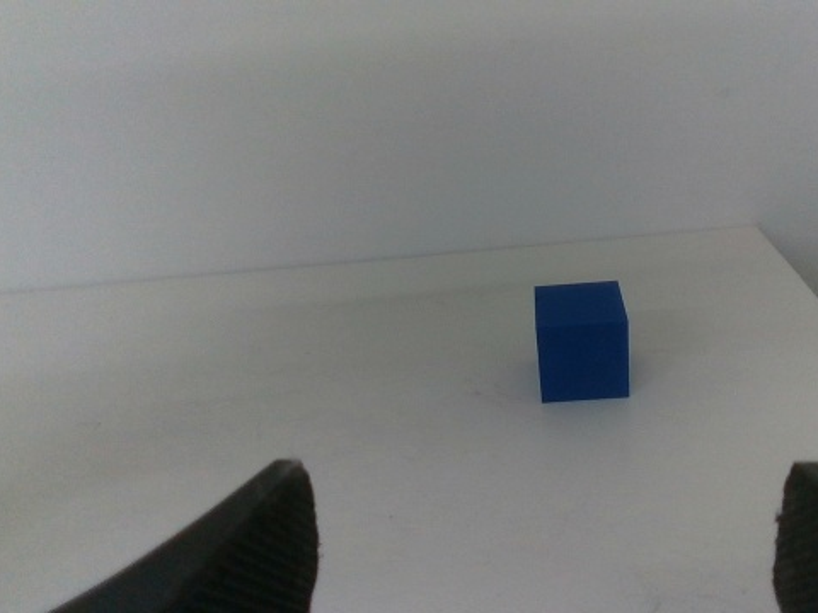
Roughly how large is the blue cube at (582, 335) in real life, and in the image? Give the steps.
True size ≈ 7.1 cm
Edges: (579, 282), (587, 398)
Size in the image = sqrt((587 - 579)^2 + (398 - 282)^2) = 116 px
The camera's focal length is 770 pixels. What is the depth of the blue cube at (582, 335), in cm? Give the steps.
Depth = focal length * true size / size in the image = 770 * 7.1 / 116 = 47.1 cm
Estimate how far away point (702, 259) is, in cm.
62.1
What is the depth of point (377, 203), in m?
0.65
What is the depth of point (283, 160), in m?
0.63
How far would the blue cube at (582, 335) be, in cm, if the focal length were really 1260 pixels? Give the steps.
Depth = focal length * true size / size in the image = 1260 * 7.1 / 116 = 77.1 cm
